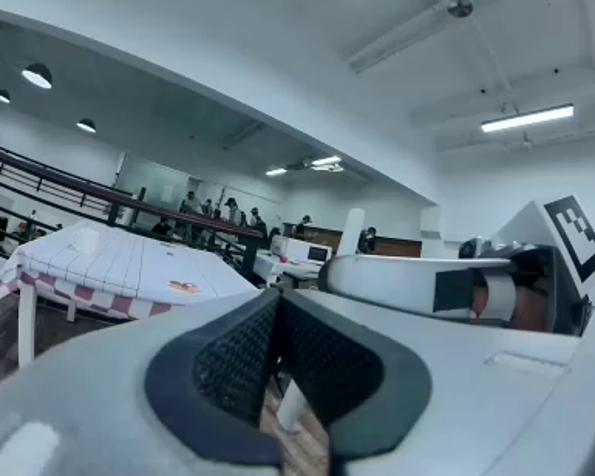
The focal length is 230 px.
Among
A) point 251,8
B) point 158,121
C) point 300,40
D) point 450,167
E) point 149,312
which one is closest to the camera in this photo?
point 149,312

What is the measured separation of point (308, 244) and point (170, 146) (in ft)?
16.030

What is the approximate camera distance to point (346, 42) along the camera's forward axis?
229.3 cm

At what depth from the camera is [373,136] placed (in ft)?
9.621

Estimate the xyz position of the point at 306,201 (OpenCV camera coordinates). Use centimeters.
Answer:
(25.3, -94.7, 613.0)

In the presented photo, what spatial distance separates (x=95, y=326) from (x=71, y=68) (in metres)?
5.876

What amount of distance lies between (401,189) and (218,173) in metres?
4.330

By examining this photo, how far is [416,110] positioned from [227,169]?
449.4cm

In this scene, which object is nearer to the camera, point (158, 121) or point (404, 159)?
point (404, 159)

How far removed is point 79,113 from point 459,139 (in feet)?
28.933

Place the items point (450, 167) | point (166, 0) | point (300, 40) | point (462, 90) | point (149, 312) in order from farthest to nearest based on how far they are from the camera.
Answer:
point (450, 167) → point (462, 90) → point (300, 40) → point (166, 0) → point (149, 312)

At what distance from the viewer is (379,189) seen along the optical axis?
5136mm

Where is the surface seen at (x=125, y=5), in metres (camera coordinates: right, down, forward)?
(-1.533, -1.983, 1.077)

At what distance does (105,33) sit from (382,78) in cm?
335.6

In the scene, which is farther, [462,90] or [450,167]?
[450,167]

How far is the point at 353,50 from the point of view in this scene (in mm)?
2398

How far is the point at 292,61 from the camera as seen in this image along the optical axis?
2.131m

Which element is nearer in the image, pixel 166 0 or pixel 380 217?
pixel 166 0

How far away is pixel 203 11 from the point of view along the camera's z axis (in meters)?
1.488

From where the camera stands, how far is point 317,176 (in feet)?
20.018

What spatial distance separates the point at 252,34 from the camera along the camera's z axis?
1.821 meters

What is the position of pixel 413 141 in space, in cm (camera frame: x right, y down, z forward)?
(199.9, -154.0, 353.0)

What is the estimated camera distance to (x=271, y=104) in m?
2.029
